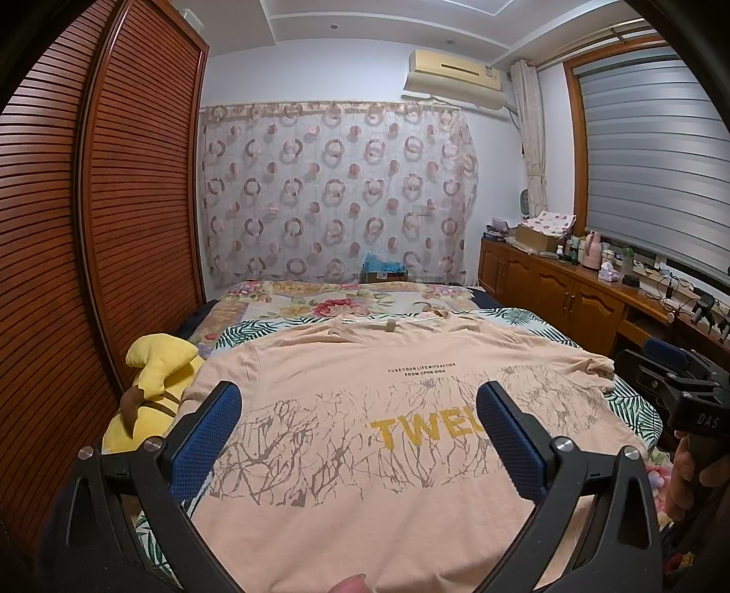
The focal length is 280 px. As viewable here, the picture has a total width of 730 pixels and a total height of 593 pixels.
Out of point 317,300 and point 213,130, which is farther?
point 213,130

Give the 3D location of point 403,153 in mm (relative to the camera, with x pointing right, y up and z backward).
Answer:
(367, 1223, -1981)

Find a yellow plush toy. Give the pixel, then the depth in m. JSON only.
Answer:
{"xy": [151, 379], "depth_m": 0.409}

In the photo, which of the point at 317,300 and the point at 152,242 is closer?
the point at 152,242

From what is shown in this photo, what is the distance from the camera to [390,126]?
1.89m

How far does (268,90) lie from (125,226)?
1796mm

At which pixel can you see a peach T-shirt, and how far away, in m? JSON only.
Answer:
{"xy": [365, 379], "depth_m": 0.376}

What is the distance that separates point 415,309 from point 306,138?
1.57 m

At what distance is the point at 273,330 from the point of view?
0.50m

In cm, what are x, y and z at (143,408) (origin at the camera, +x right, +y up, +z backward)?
(-36.8, -17.3, -35.9)

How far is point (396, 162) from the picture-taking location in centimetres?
200.5

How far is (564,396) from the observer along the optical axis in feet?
1.02

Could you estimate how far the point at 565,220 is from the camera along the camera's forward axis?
1604mm

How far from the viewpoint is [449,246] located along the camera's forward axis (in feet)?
7.41

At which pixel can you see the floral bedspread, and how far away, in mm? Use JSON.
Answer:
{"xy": [320, 301], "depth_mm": 1348}

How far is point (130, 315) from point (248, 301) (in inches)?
24.18

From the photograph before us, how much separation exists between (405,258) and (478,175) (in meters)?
1.00

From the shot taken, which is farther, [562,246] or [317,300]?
[562,246]

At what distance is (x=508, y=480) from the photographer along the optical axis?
21.4cm

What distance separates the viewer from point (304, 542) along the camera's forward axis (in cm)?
16.2

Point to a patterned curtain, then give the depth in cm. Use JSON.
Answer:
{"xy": [338, 192], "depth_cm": 205.9}

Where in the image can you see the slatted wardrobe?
(91,228)
